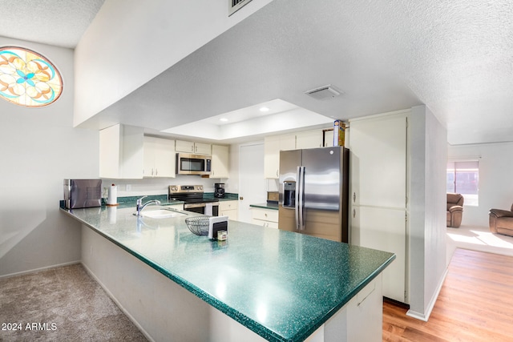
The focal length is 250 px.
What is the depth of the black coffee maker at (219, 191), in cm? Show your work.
Edge pixels: (219, 182), (219, 198)
Real size ≈ 33.6 cm
Size in pixels = 198 − 182 = 16 px
Distance = focal length × real size ÷ size in pixels = 250 × 33.6 ÷ 16 = 525.0 cm
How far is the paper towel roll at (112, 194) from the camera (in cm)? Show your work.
Edge pixels: (112, 183), (112, 205)
Real size ≈ 31.1 cm
Size in pixels = 205 − 183 = 22 px
Distance = focal length × real size ÷ size in pixels = 250 × 31.1 ÷ 22 = 353.4 cm
